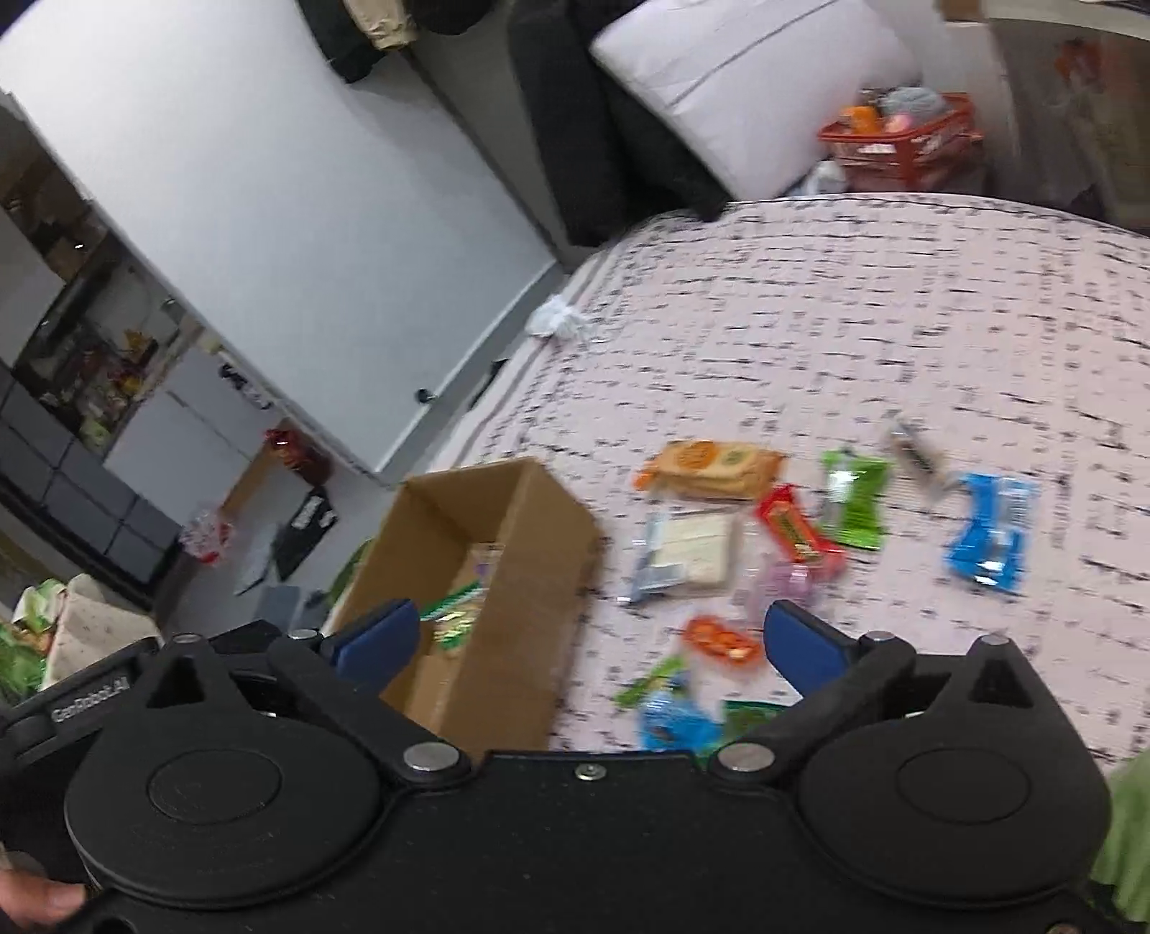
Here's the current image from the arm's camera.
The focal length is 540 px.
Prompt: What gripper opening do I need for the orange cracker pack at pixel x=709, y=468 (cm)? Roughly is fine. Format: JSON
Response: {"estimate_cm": 4}

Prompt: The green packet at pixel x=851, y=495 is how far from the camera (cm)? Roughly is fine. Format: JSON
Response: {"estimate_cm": 28}

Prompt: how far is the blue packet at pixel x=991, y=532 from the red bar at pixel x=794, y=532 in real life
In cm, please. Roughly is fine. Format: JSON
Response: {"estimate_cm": 12}

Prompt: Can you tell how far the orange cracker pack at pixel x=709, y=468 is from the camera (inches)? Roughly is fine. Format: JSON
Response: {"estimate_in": 14}

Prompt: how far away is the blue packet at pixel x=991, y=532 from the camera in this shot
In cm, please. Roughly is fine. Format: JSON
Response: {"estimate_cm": 22}

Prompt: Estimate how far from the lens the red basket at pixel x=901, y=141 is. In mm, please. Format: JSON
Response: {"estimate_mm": 392}

